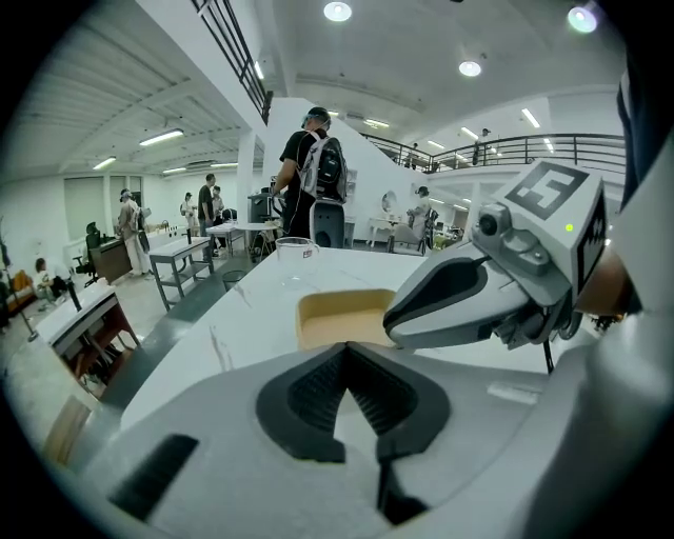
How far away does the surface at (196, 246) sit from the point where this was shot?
around 152.1 centimeters
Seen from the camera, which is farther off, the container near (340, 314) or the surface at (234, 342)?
the container near (340, 314)
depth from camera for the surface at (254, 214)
around 252.6 centimeters
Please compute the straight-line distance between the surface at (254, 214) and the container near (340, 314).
around 291.4 centimeters
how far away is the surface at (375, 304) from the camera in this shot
around 26.4 centimeters
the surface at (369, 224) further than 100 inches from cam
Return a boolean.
true
